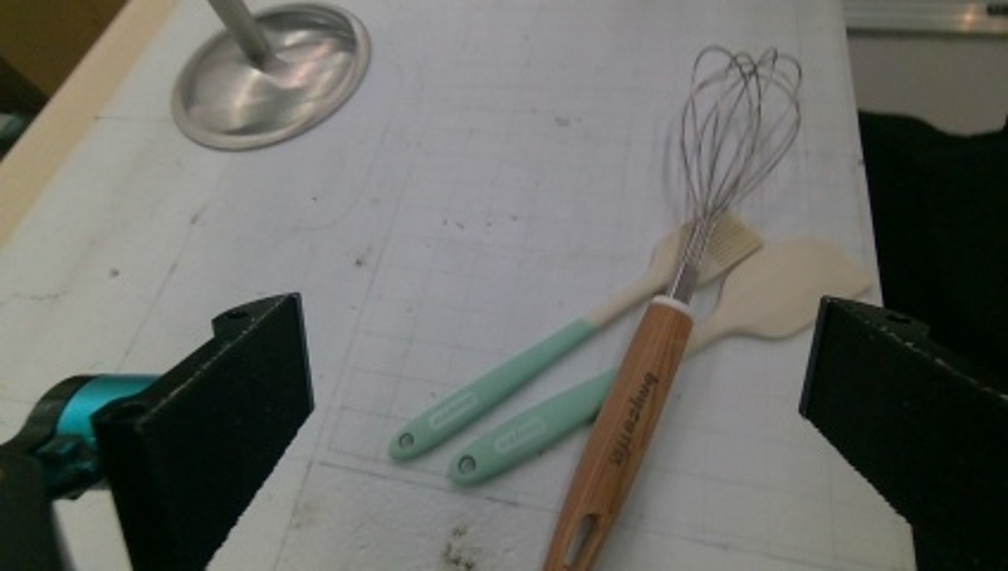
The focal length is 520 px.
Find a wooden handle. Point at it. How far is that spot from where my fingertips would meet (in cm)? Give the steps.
Where the fingertips would meet: pixel (548, 319), depth ≈ 11.4 cm
Wooden handle: pixel (631, 410), depth ≈ 20.7 cm
Forward = object depth − fingertip depth = 20.7 − 11.4 = 9.3 cm
Right of the fingertips ≈ 4.1 cm
Down from the fingertips ≈ 4.3 cm
Total distance = √(forward² + right² + down²) = √(9.3² + 4.1² + 4.3²) = 11.0 cm
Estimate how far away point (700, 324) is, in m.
0.242
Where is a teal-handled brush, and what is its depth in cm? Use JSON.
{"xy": [481, 396], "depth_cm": 23.7}
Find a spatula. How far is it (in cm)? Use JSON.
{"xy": [799, 270], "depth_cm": 24.8}
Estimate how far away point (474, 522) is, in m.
0.217
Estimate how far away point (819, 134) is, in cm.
28.4
